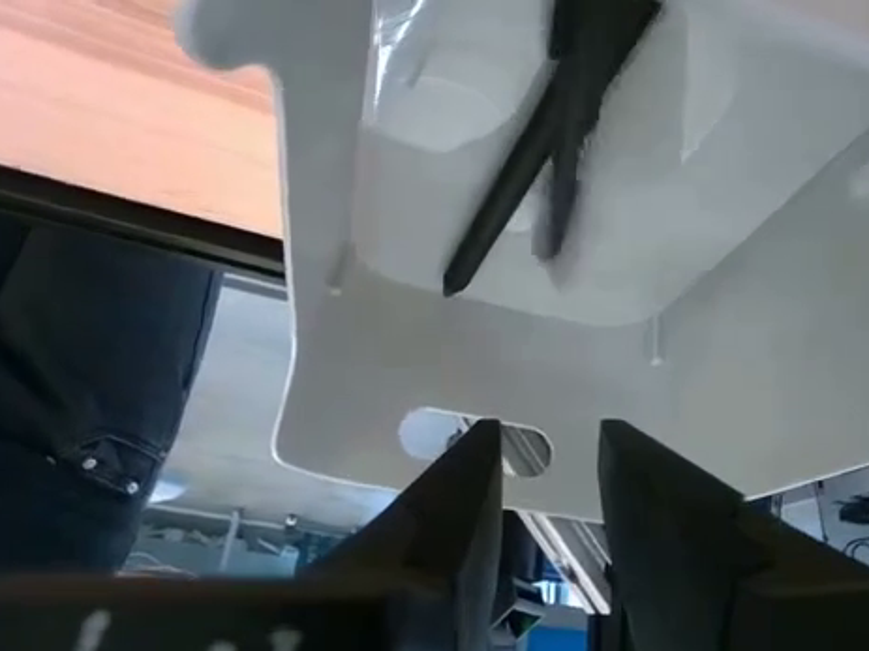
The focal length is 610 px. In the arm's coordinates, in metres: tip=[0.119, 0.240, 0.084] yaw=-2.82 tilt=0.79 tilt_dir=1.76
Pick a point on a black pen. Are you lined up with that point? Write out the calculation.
Black pen: pixel (537, 139)
Where the gripper would land if lowered straight down: (593, 87)
Offset right in the image: about -0.012 m
Offset up in the image: about -0.018 m
Image right, in the arm's axes = (cos(yaw), sin(yaw)) = (cos(-2.82), sin(-2.82)) = (-0.949, -0.316)
Image up, in the arm's axes = (-sin(yaw), cos(yaw)) = (0.316, -0.949)
Move = offset right * image right + offset up * image up = -0.012 * (-0.949, -0.316) + (-0.018) * (0.316, -0.949) = (0.006, 0.021) m
Target = tip + move = (0.119, 0.240) + (0.006, 0.021) = (0.125, 0.261) m
Distance to move = sqrt(0.006^2 + 0.021^2) = 0.022 m
Lined up (within 0.02 m)? 0.022 >= 0.02, so no
